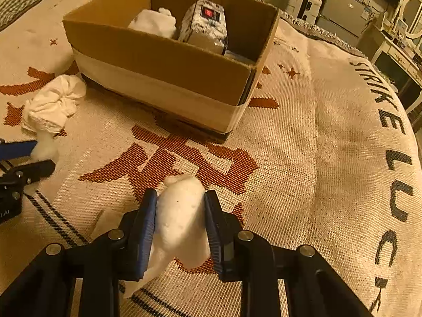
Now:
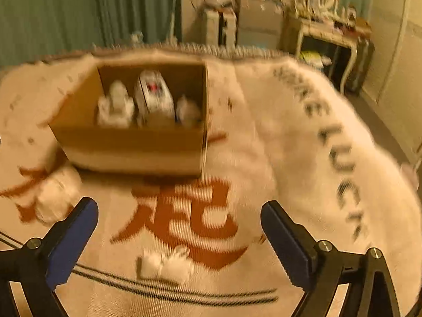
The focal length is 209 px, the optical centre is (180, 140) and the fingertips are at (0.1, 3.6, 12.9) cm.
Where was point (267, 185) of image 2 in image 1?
[304, 189]
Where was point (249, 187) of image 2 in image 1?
[279, 181]
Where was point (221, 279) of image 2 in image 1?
[190, 289]
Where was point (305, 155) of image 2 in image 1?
[364, 170]
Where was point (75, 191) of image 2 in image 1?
[71, 106]
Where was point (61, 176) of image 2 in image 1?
[63, 84]
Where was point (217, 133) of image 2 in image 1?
[266, 98]
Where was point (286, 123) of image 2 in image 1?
[352, 120]
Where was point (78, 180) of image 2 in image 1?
[80, 95]
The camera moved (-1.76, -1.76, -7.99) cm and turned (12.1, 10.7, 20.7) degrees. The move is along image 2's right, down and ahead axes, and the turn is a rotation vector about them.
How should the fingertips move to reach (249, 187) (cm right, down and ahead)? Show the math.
In image 1: (279, 181)
Lens distortion: too large to triangulate
Estimated depth: about 27.5 cm
Right of the camera: about 9.6 cm
Down from the camera: about 6.6 cm
From the fingertips = (right, down, depth) - fingertips = (9.6, 6.6, 27.5) - (0.1, 3.6, 12.9) = (9.5, 3.0, 14.6) cm
Between the fingers? no
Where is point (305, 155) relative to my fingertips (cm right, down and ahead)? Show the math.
In image 1: (364, 170)
Lens distortion: too large to triangulate
Estimated depth: about 24.9 cm
Right of the camera: about 17.2 cm
Down from the camera: about 2.0 cm
From the fingertips = (right, down, depth) - fingertips = (17.2, 2.0, 24.9) - (0.1, 3.6, 12.9) = (17.1, -1.6, 12.0) cm
Between the fingers? no
